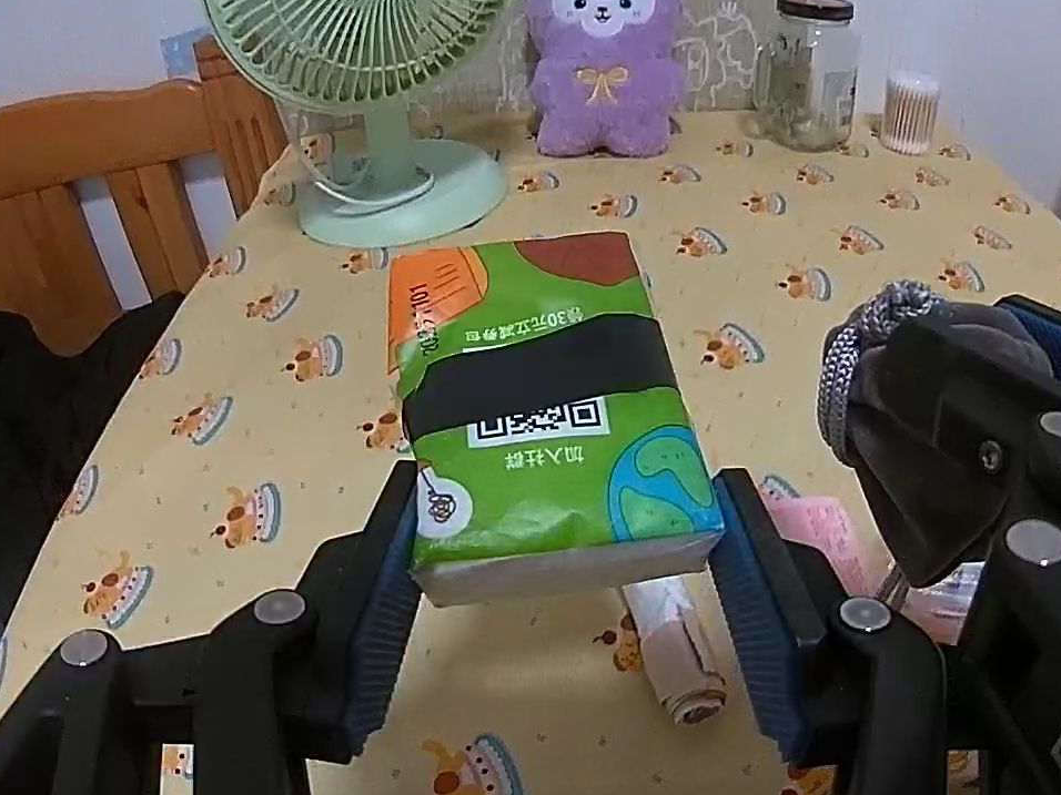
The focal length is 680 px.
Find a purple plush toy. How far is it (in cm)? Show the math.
Position in the image: (604, 50)
Endpoints: (531, 39), (676, 35)
Size in pixels = sqrt((676 - 531)**2 + (39 - 35)**2) = 145 px
Real size ~ 13.1 cm
Depth = focal length * real size / size in pixels = 680 * 13.1 / 145 = 61.4 cm
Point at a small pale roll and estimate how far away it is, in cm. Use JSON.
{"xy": [676, 649], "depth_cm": 20.2}
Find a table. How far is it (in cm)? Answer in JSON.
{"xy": [892, 238], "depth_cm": 46.3}
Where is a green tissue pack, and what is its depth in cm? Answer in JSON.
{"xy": [543, 405], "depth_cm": 11.6}
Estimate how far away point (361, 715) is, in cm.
6.9
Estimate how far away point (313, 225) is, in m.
0.51
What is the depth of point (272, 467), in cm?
31.1
